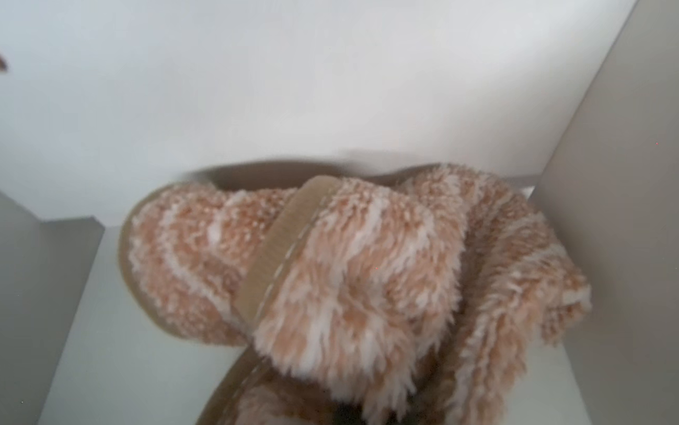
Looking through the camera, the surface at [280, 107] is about 9.4 centimeters away.
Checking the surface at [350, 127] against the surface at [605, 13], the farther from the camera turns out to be the surface at [350, 127].
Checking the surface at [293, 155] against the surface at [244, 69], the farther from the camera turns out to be the surface at [293, 155].
